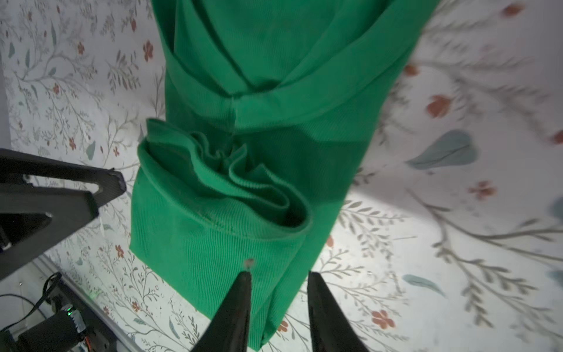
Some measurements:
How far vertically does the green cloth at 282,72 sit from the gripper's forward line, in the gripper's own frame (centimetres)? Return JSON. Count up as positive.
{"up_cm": 8}
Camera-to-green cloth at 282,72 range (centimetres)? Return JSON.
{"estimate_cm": 13}
